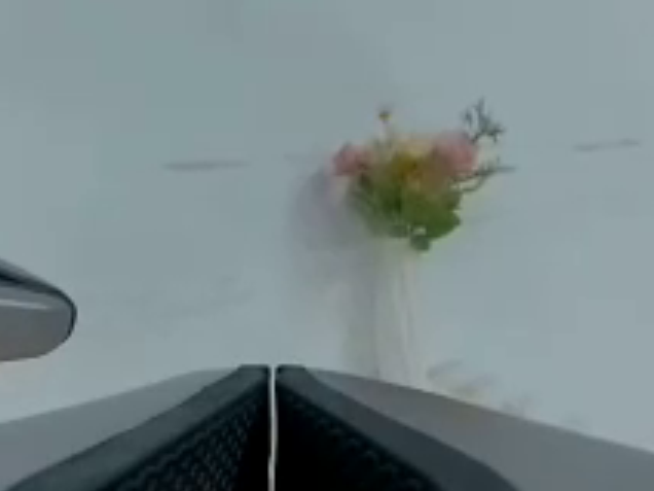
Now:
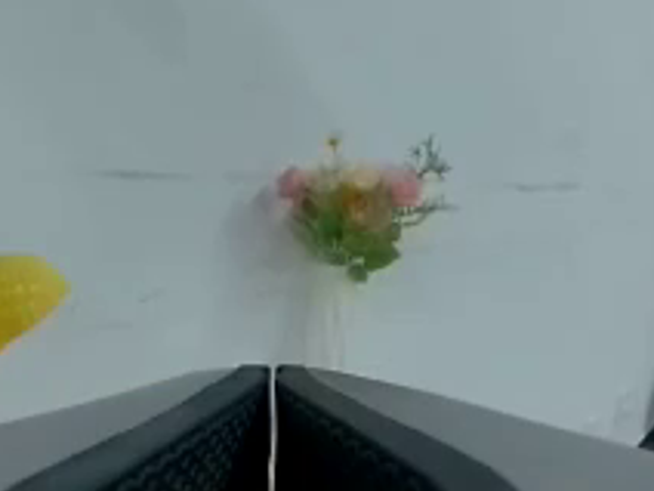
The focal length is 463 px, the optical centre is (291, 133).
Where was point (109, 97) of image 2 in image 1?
[163, 92]
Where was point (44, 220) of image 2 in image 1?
[113, 215]
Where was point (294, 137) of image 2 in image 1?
[350, 114]
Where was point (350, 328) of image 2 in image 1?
[416, 299]
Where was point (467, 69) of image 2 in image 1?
[512, 32]
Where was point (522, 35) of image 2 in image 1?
out of view
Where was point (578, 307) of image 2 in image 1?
[648, 266]
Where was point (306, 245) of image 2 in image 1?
[367, 219]
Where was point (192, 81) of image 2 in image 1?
[241, 70]
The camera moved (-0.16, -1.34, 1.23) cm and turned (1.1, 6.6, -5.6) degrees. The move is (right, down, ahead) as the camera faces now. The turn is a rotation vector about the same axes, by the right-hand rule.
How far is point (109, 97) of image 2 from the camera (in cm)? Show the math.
In image 1: (163, 92)
Lens distortion: too large to triangulate
Depth by eye: about 46.8 cm
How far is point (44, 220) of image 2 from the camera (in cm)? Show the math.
In image 1: (113, 215)
Lens distortion: too large to triangulate
Depth by eye: about 43.1 cm
